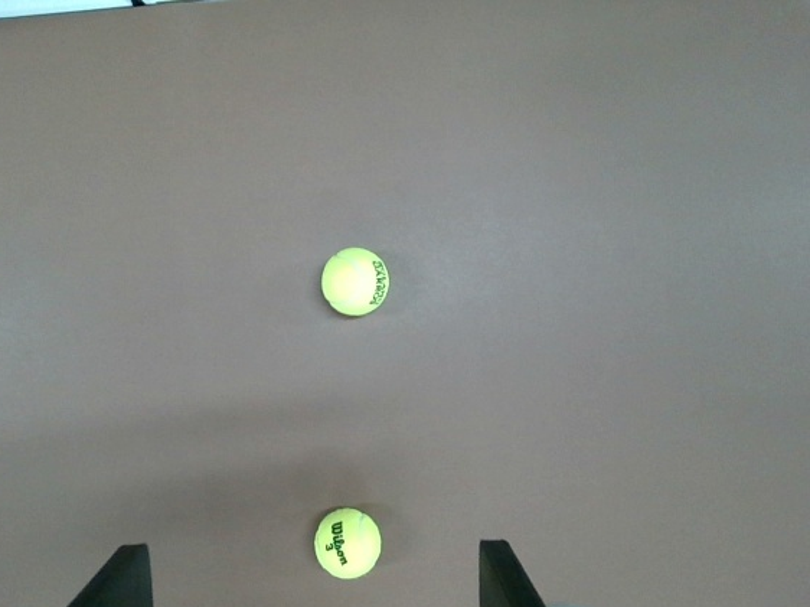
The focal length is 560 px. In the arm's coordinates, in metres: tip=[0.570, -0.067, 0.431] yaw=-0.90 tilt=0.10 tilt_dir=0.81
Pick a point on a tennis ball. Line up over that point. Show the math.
Tennis ball: at (356, 281)
Going straight down, the gripper lands at: (344, 395)
Gap right in the picture: about 0.015 m
Gap up in the picture: about 0.115 m
Picture right, in the arm's axes = (cos(yaw), sin(yaw)) = (cos(-0.90), sin(-0.90)) = (0.622, -0.783)
Picture up, in the arm's axes = (-sin(yaw), cos(yaw)) = (0.783, 0.622)
Move = gap right * picture right + gap up * picture up = 0.015 * (0.622, -0.783) + 0.115 * (0.783, 0.622) = (0.099, 0.060) m
Target = tip + move = (0.570, -0.067) + (0.099, 0.060) = (0.669, -0.007) m
Distance to move = sqrt(0.099^2 + 0.060^2) = 0.116 m
Lined up already (within 0.02 m)? 0.116 >= 0.02, so no
